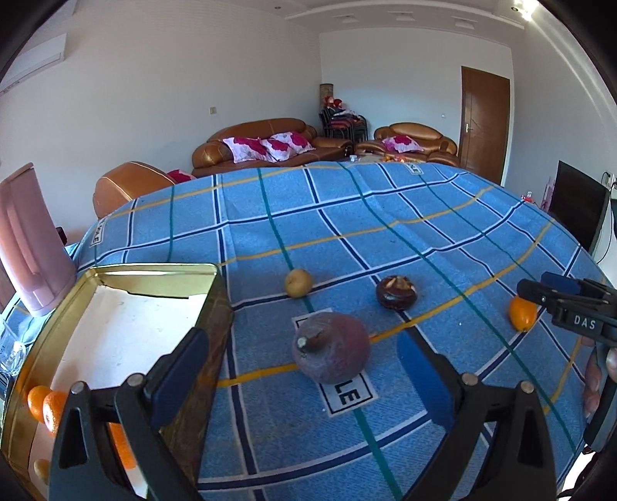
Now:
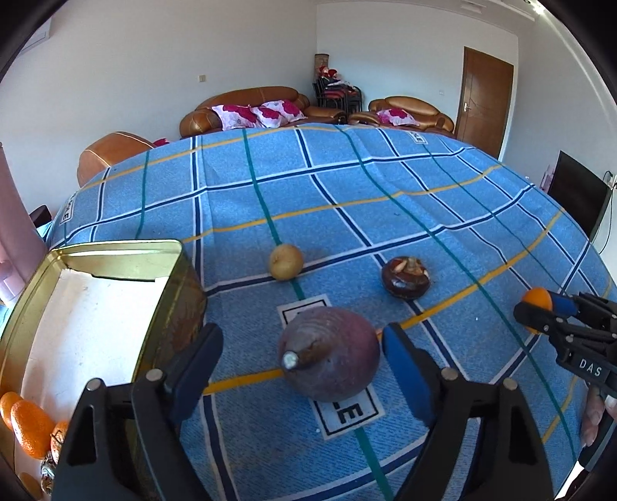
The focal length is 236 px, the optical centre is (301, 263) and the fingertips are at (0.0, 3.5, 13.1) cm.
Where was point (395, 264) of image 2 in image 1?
[386, 281]
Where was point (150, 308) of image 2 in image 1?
[189, 321]
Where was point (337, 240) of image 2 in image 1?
[341, 265]
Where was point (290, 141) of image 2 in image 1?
[299, 179]
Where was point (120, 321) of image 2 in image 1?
[158, 331]
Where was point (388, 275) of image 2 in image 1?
[381, 290]
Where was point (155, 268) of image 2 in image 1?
[190, 287]
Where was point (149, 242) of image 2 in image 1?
[184, 265]
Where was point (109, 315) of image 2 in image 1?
[147, 325]
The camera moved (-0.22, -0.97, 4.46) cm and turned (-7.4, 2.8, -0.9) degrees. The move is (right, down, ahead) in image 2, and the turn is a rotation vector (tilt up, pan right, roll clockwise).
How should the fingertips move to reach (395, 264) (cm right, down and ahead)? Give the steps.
In image 1: (386, 281)
Lens distortion: small
With the camera's turn undone = (386, 281) rotated by (7.4, -2.8, 0.9) degrees = (373, 252)
Shift in x = 373 - 395 = -22 px
Pixels from centre = 373 - 301 = 72 px
Depth = (focal length * move right - pixels from centre * move ahead) / shift = (236 * (-0.22) - 72 * 4.46) / (-22) = (-51.92 - 321.12) / (-22) = -373.04 / (-22) = 17.0 cm
Right of the camera: about 7.2 cm
Down from the camera: about 0.0 cm
Offset = (right, down, depth) - fingertips = (7.2, 0.0, 17.0) - (0.0, 3.5, 13.1) = (7.2, -3.5, 3.9) cm
Between the fingers? no
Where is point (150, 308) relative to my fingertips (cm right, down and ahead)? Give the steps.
In image 1: (189, 321)
Lens distortion: too large to triangulate
Estimated depth: about 15.4 cm
Right of the camera: about -11.7 cm
Down from the camera: about 3.5 cm
Offset = (right, down, depth) - fingertips = (-11.7, 3.5, 15.4) - (0.0, 3.5, 13.1) = (-11.7, 0.0, 2.3) cm
Between the fingers? no
